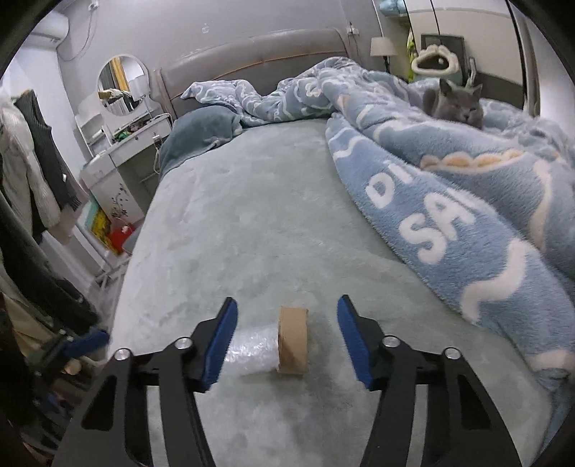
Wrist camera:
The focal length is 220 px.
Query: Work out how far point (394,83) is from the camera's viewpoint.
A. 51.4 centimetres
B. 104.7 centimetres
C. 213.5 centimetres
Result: A. 51.4 centimetres
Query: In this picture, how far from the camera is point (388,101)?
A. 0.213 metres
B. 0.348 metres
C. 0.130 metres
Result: B. 0.348 metres
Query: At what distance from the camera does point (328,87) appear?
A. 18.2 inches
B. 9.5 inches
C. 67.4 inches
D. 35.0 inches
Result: A. 18.2 inches
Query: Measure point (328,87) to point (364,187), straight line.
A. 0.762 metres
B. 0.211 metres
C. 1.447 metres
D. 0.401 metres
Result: D. 0.401 metres
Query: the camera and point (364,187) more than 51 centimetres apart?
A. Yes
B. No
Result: B. No
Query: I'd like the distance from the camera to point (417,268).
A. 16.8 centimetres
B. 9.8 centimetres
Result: A. 16.8 centimetres
